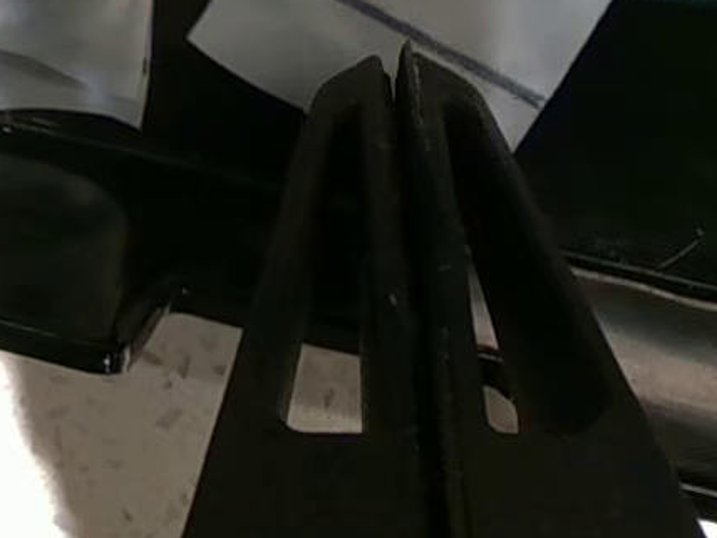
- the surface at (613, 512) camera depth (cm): 8
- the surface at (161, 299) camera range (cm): 12
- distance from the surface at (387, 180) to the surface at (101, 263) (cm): 4
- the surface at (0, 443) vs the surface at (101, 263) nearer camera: surface at (101, 263)
